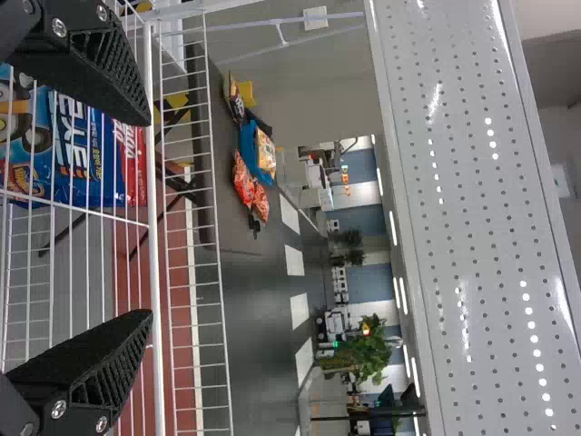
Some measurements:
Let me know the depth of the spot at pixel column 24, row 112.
The camera is 0.432 meters from the spot at pixel column 24, row 112.
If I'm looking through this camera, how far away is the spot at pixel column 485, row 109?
I'd say 0.453 meters.
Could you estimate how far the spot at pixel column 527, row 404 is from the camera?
Somewhere near 0.382 meters.
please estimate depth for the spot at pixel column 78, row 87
Approximately 0.124 meters.
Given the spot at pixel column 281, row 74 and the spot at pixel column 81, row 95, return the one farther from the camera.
The spot at pixel column 281, row 74, it's more distant.
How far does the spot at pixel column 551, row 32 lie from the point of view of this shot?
Around 1.494 meters.
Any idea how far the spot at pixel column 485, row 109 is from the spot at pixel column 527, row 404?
Approximately 0.347 meters.
